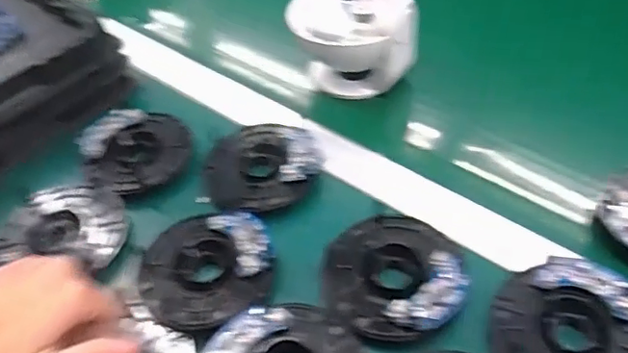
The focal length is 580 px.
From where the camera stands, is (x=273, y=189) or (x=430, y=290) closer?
(x=430, y=290)

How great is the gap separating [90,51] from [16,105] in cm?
8.3

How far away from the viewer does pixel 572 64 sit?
101.0 centimetres

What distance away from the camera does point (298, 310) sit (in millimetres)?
405

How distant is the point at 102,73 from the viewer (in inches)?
23.81

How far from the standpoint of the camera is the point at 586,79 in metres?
1.003

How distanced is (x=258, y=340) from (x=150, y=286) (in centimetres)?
9.7

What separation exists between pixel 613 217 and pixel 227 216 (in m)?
0.301

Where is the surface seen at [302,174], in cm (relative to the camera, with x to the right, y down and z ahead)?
(-0.9, -0.2, 49.2)

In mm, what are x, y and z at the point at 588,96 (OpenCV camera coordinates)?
(491, -143, 1006)

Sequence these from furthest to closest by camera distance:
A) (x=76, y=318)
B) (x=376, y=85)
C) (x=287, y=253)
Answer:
1. (x=376, y=85)
2. (x=287, y=253)
3. (x=76, y=318)

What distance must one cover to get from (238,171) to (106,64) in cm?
20.2

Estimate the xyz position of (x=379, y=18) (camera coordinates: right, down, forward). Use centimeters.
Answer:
(6.1, -14.7, 52.7)

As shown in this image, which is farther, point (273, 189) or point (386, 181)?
point (386, 181)

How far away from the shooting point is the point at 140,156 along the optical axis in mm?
544

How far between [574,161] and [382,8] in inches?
26.34

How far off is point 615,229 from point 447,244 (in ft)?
0.423

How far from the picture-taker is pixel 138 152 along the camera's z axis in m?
0.546

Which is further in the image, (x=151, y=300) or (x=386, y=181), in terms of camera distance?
(x=386, y=181)

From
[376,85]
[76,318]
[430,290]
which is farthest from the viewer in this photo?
[376,85]

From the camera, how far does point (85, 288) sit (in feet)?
1.117

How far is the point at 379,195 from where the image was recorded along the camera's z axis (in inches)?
21.53

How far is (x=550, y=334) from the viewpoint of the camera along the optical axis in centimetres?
38.8
